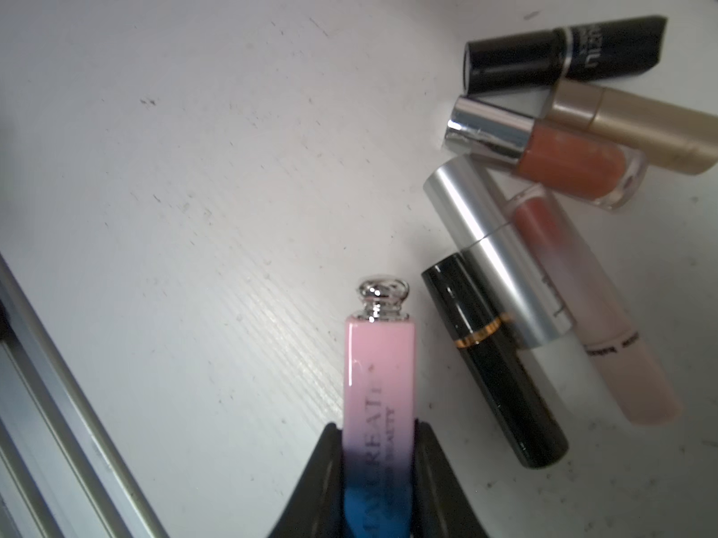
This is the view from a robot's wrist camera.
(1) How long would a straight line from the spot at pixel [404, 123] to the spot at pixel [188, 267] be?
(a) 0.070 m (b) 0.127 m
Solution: (b)
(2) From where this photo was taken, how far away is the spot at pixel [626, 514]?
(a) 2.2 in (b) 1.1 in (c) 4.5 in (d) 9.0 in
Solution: (c)
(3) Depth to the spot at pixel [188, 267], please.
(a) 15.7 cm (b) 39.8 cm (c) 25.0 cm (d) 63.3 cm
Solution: (a)
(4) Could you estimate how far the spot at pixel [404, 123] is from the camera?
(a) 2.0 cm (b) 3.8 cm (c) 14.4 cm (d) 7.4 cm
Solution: (c)
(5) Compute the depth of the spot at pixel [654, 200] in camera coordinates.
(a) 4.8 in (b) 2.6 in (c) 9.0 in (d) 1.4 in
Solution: (a)
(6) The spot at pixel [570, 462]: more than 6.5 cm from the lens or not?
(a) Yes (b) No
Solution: (a)
